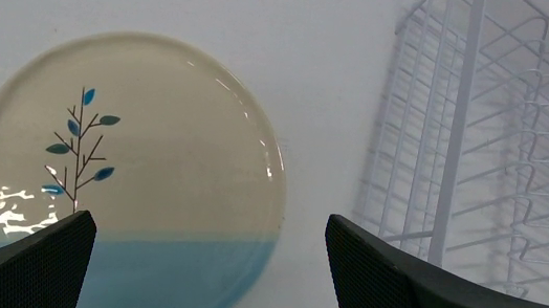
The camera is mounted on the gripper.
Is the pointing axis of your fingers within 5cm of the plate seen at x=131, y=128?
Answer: No
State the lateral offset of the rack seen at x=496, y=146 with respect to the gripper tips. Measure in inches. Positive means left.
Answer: -11.5
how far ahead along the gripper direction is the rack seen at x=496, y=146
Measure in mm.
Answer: 219
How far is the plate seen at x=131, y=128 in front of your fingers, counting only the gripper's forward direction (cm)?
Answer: 12.1
